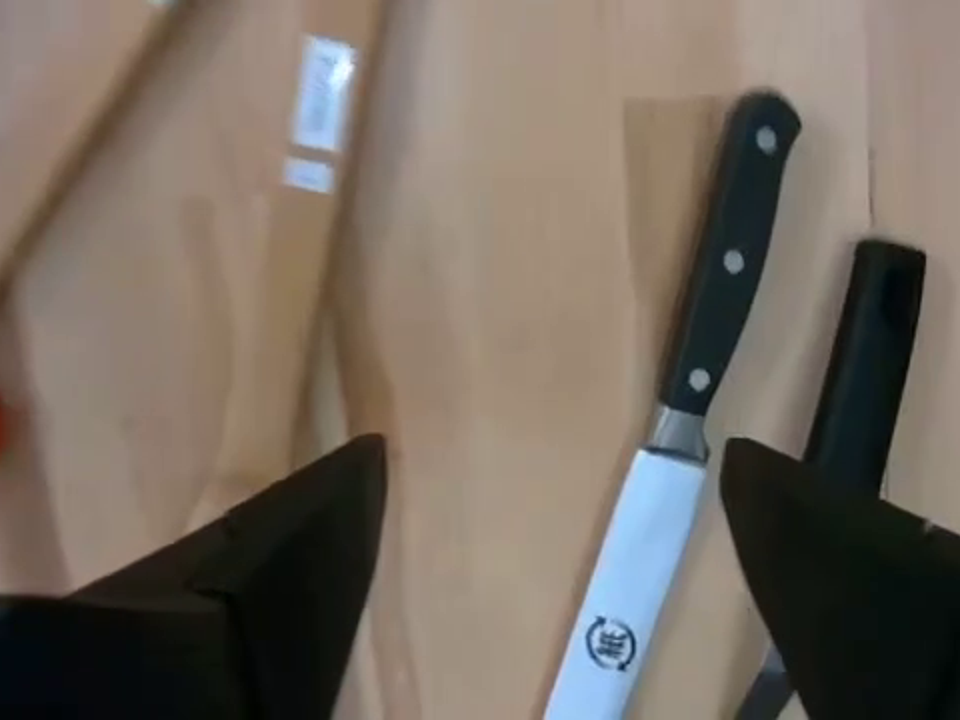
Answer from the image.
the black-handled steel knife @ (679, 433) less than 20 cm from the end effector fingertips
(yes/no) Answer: yes
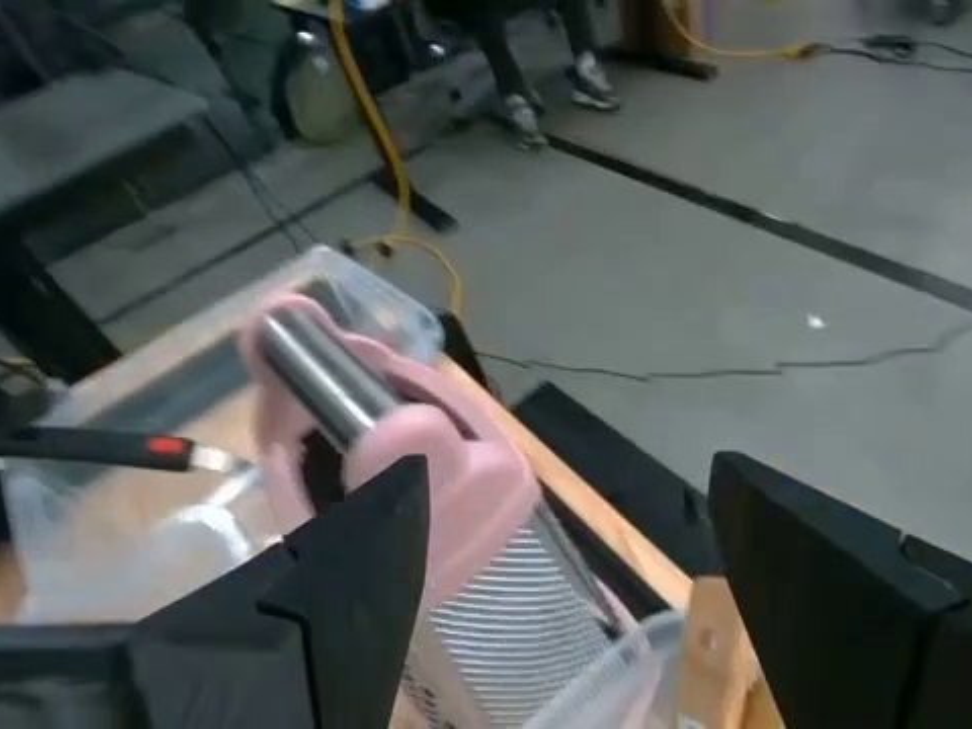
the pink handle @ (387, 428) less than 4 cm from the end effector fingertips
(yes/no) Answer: no
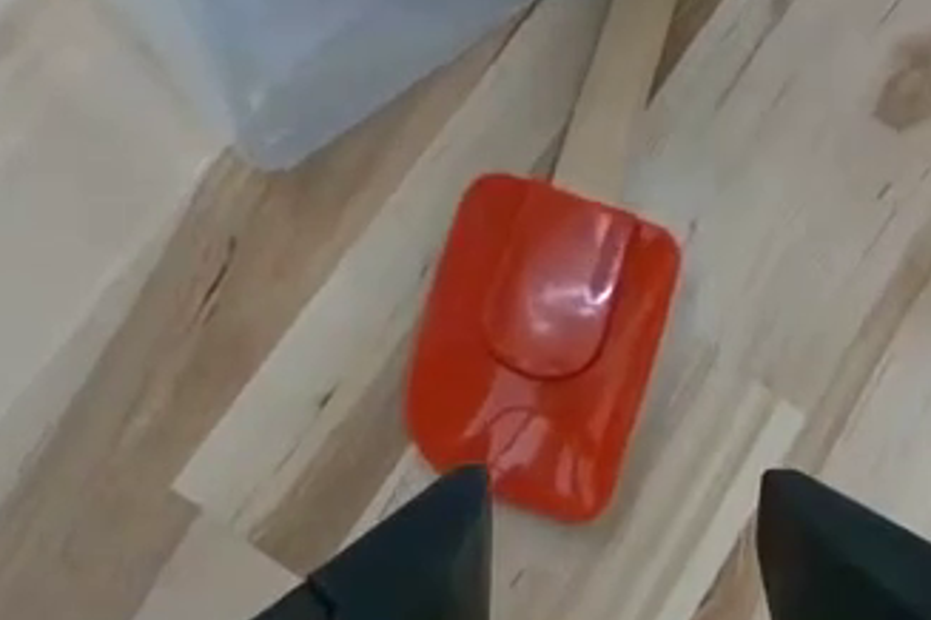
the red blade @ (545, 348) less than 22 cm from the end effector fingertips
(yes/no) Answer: yes
